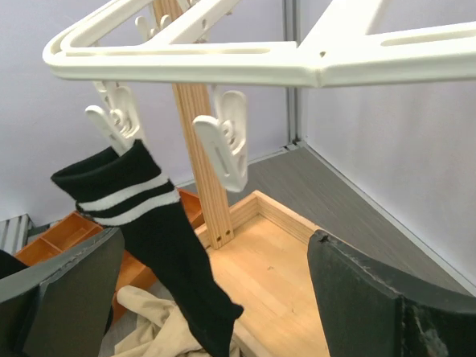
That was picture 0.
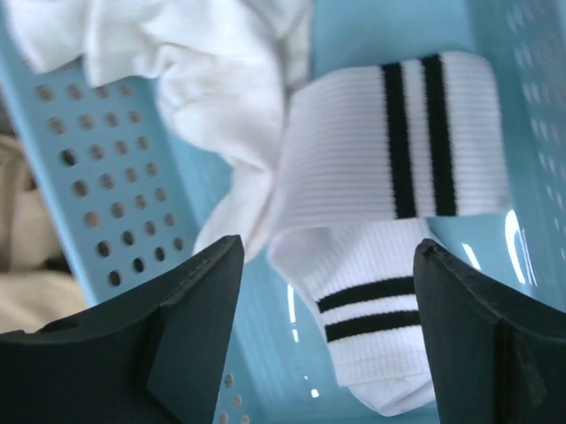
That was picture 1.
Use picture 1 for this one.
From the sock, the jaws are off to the left as seen in the photo.
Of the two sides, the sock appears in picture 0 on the left.
